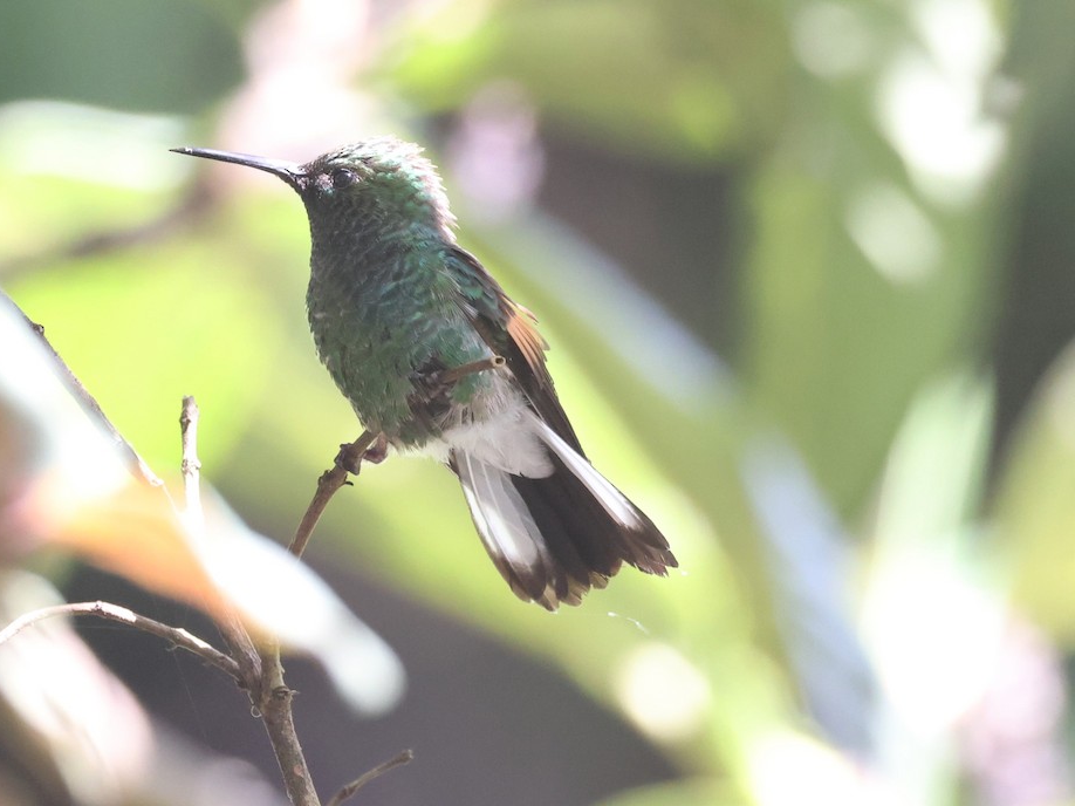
the hummingbird seen at (456, 368) range from camera ... 30.6 cm
the hummingbird seen at (456, 368) grip opening ... 2.9 cm
